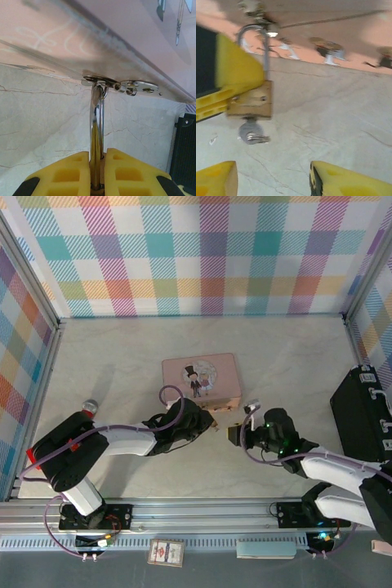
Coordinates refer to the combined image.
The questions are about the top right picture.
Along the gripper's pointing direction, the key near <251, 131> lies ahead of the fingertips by 2.1 in.
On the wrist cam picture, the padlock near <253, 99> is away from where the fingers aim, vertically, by 0.2 in up.
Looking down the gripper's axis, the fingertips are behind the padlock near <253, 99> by 2.2 in.
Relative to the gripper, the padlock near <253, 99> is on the left.
